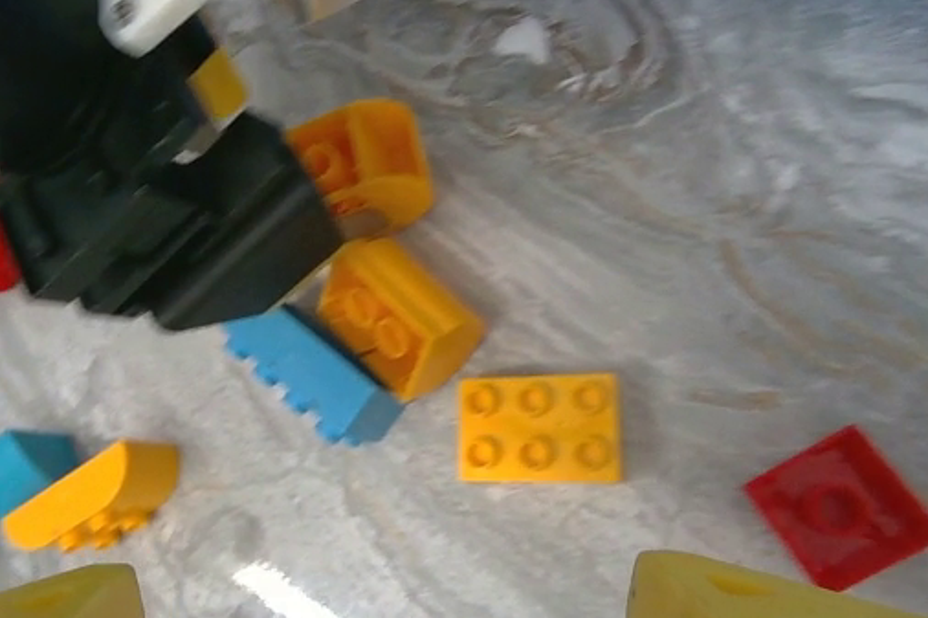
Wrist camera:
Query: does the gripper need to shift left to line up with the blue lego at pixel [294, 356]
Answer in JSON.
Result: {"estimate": true}
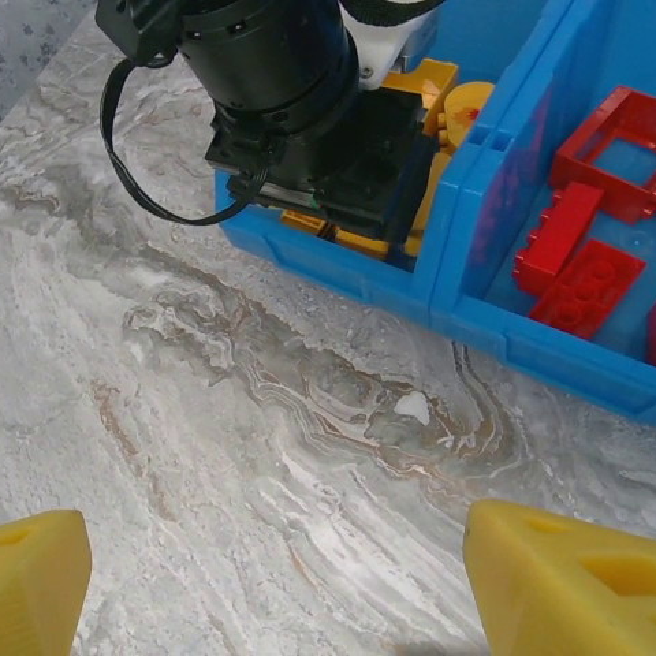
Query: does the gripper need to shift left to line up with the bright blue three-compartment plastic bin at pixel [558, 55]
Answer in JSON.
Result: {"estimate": false}
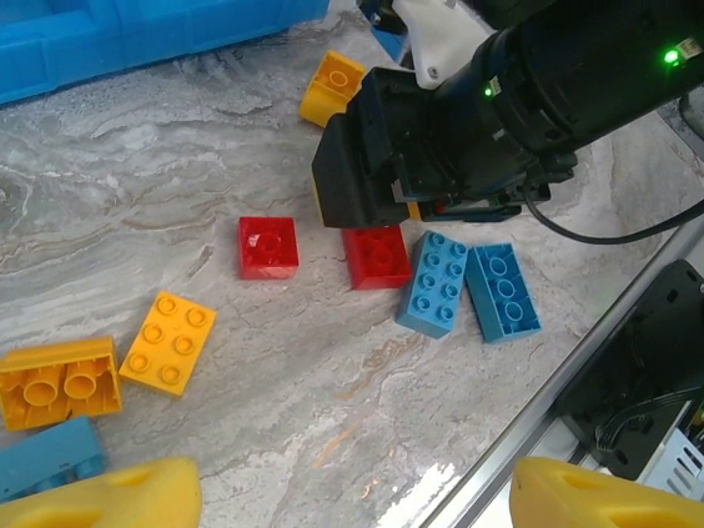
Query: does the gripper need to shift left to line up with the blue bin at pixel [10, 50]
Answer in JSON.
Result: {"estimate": true}
